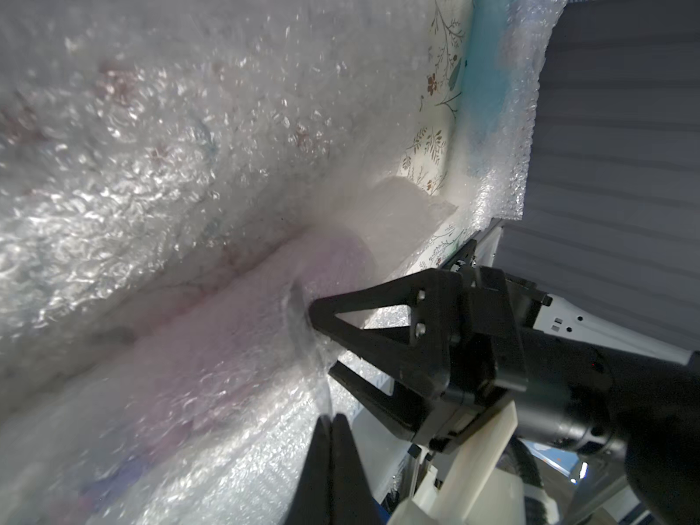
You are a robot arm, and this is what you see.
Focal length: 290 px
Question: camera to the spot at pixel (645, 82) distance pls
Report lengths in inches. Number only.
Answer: 20.3

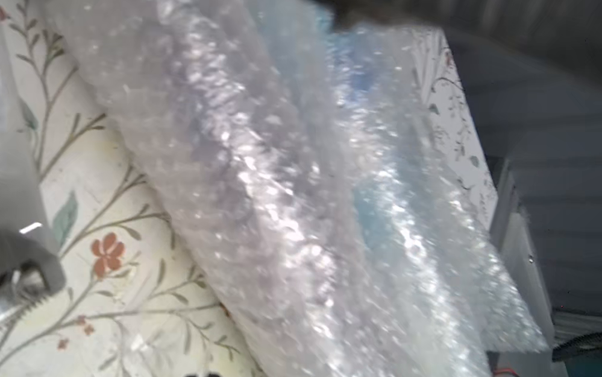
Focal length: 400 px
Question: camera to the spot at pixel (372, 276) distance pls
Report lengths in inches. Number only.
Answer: 7.6

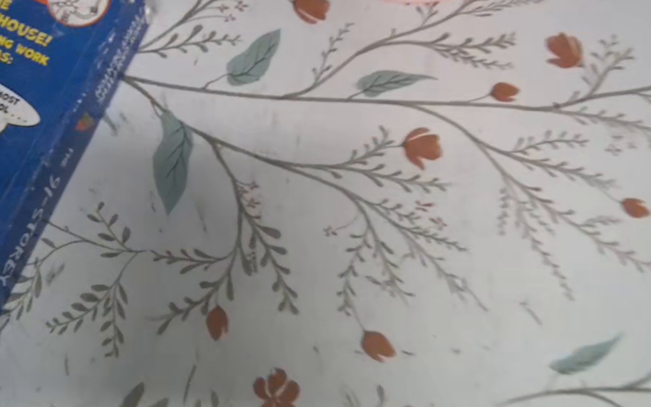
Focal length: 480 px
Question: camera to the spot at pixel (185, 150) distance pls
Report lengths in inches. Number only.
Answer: 7.2

